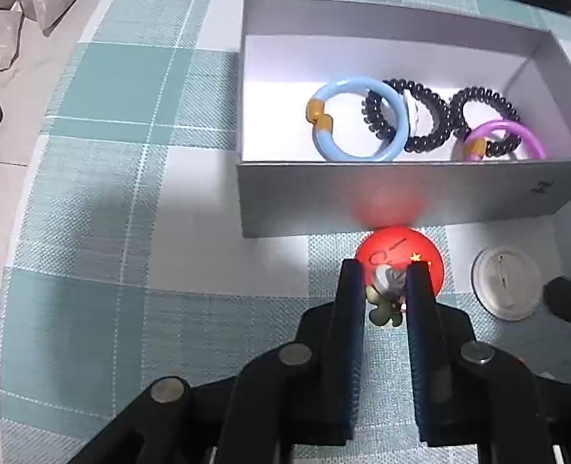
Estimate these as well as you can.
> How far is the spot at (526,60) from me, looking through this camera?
Approx. 210mm
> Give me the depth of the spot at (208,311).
Approx. 178mm
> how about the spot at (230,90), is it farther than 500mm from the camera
No
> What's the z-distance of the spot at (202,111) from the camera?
Approx. 217mm
